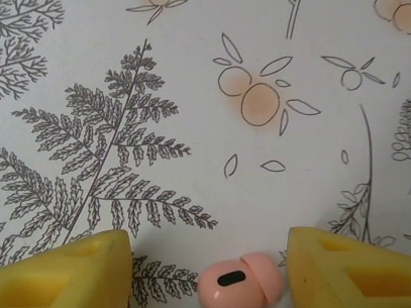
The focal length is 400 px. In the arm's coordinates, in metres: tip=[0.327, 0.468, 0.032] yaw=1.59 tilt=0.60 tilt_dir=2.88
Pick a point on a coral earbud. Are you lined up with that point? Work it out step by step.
Coral earbud: pixel (239, 289)
Going straight down, the gripper lands at: (200, 235)
Error right in the image ≈ 0.008 m
Error up in the image ≈ -0.012 m
Image right, in the arm's axes = (cos(yaw), sin(yaw)) = (cos(1.59), sin(1.59)) = (-0.019, 1.000)
Image up, in the arm's axes = (-sin(yaw), cos(yaw)) = (-1.000, -0.019)
Move = error right × image right + error up × image up = 0.008 × (-0.019, 1.000) + (-0.012) × (-1.000, -0.019) = (0.012, 0.008) m
Target = tip + move = (0.327, 0.468) + (0.012, 0.008) = (0.339, 0.476) m
Distance to move = √(0.012² + 0.008²) = 0.014 m
Lined up (within 0.02 m)? 0.014 < 0.02, so yes
